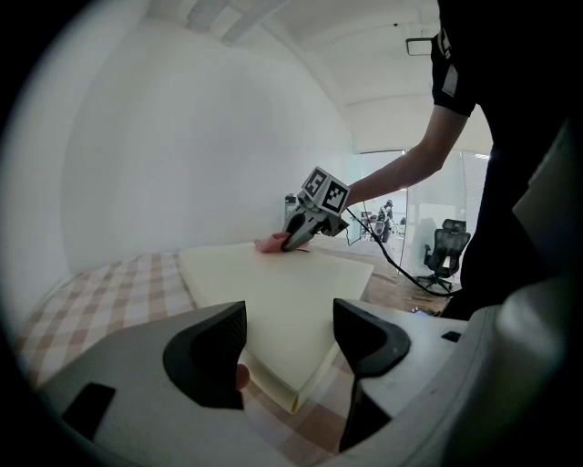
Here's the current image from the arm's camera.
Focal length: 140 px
Point (279, 333): more than 20cm from the lens or not? Answer: No
Which is nearer to us in this shot, the cloth located at (271, 243) or point (278, 260)? Answer: Point (278, 260)
Checking: how far is point (342, 168) from my camera right now? Answer: Approximately 156.5cm
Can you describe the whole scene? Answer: A person in dark clothes is using a hand-held gripper with black-and-white square markers near a flat, cream-coloured item on a checked surface. The black-tipped jaws of another gripper are in the foreground. Behind them are white walls, glass panels and a black office chair.
depth from camera for point (219, 210) Answer: Approximately 54.3cm
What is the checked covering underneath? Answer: The checked covering is under the flat, cream-coloured item.
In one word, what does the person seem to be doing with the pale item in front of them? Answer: Folding
